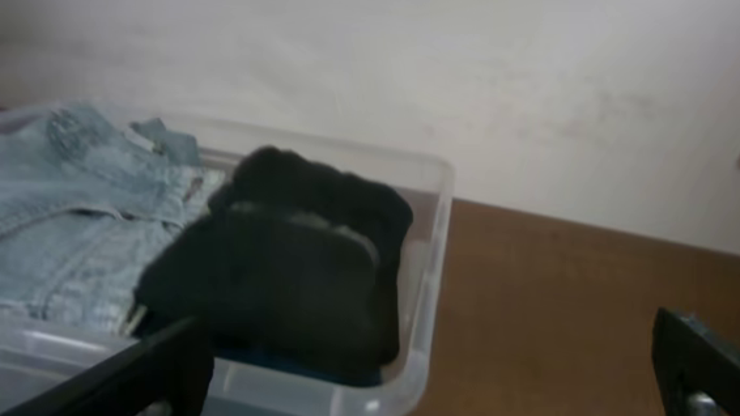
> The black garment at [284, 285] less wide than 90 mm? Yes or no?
No
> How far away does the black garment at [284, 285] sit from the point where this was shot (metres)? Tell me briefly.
In camera coordinates, the black garment at [284, 285] has a depth of 0.208 m.
